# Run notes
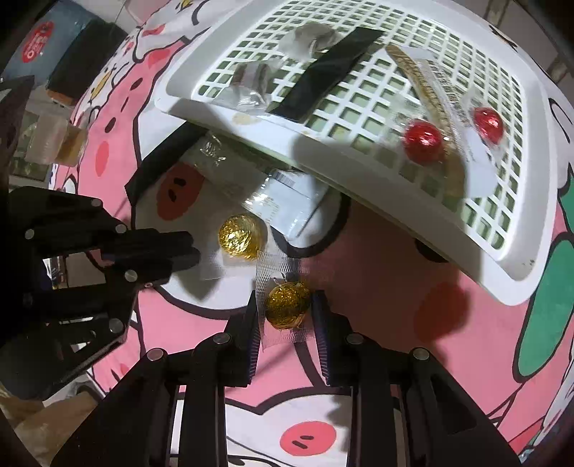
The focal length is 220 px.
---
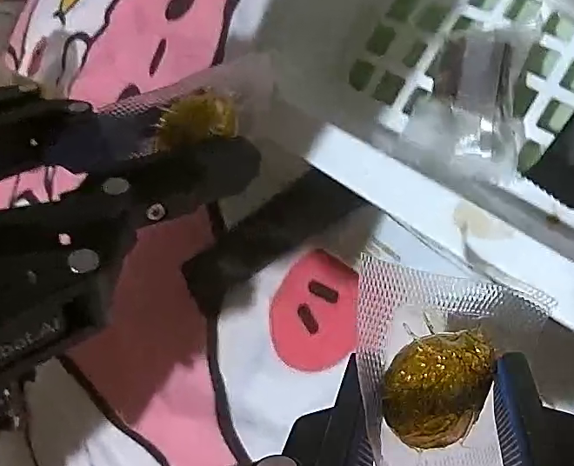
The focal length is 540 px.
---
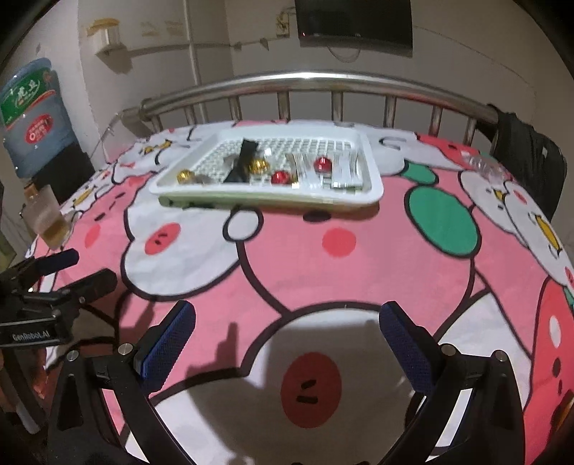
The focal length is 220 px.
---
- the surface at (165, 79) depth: 655 millimetres.
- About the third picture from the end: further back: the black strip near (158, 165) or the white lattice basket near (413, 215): The black strip.
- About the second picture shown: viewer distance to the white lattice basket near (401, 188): 149 millimetres.
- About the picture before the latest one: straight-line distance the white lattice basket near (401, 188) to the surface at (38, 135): 116 millimetres.
